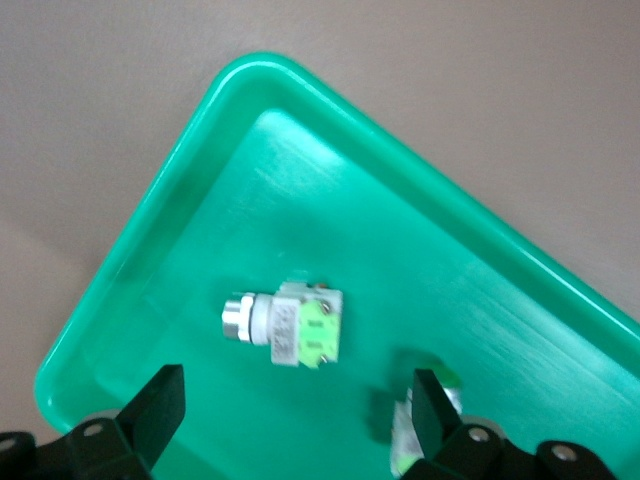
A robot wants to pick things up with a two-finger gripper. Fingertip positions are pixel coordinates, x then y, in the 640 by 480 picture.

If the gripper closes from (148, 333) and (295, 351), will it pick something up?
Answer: No

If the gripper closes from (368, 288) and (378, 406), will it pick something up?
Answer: No

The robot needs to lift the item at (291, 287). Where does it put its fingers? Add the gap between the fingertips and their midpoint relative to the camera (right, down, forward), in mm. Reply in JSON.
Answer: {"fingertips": [[285, 243], [291, 382]], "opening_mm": 83, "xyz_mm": [-20, 40, 220]}

